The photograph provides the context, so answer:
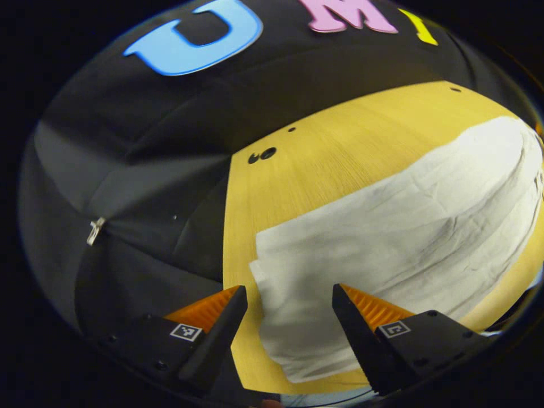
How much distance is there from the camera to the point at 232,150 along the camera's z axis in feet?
2.016

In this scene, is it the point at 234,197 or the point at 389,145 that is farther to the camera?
the point at 234,197

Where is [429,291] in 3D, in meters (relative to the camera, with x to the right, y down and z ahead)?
(0.161, 0.104, 0.112)

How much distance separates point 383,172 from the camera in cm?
25.3

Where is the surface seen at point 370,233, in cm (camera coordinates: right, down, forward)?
(12.5, 4.2, 20.3)

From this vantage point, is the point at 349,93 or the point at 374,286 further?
the point at 349,93

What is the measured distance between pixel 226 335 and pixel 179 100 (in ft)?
1.747

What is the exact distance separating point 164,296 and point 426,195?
2.448 ft

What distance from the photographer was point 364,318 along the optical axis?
0.249ft

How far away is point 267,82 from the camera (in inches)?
15.15

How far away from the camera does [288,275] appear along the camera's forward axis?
226 millimetres

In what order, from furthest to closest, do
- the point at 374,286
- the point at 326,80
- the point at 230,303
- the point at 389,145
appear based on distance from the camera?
the point at 326,80 > the point at 389,145 > the point at 374,286 > the point at 230,303

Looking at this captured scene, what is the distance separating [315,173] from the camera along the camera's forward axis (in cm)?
34.2

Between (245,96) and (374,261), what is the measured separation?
515 millimetres

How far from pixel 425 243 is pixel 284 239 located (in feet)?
0.658

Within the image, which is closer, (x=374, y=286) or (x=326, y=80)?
(x=374, y=286)

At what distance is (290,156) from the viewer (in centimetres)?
43.4

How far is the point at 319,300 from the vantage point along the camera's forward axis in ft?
0.587

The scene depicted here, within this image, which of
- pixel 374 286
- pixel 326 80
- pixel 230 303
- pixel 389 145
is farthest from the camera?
pixel 326 80

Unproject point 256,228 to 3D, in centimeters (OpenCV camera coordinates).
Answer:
(-2.9, 5.0, 32.7)

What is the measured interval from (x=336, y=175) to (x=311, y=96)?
0.348m

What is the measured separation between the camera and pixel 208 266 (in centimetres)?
64.3

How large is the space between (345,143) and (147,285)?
749 millimetres
